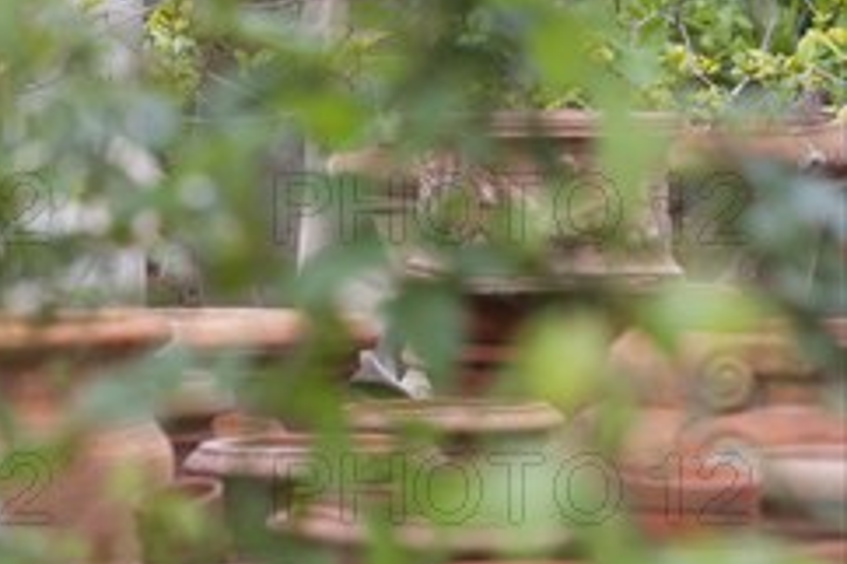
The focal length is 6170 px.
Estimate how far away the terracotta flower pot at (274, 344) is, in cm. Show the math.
Edge pixels: (170, 340), (374, 340)
Actual size ≈ 14.2 cm
Size in pixels = 374 - 170 = 204 px
Distance from the camera = focal length · actual size / size in pixels = 6170 · 14.2 / 204 = 429.5 cm
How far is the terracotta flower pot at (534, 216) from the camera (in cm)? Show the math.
Edge pixels: (345, 293), (673, 224)
Actual size ≈ 20.7 cm
Size in pixels = √((673 - 345)² + (293 - 224)²) = 335 px
Distance from the camera = focal length · actual size / size in pixels = 6170 · 20.7 / 335 = 381.3 cm
